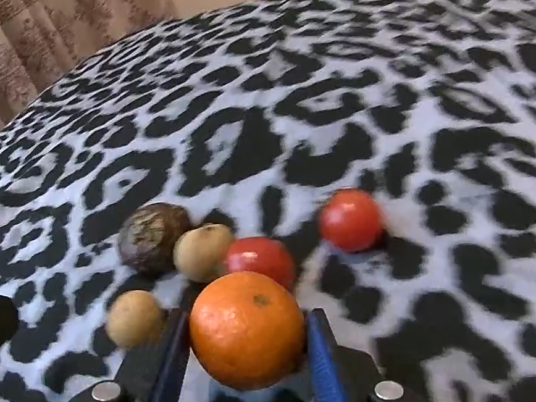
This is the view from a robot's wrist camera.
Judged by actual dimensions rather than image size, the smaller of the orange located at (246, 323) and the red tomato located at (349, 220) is the red tomato.
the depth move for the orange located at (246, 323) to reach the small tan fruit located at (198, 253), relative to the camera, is farther
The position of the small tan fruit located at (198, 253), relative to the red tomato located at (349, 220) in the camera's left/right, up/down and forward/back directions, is 6.3 centimeters to the left, 1.4 centimeters down and 1.2 centimeters forward.
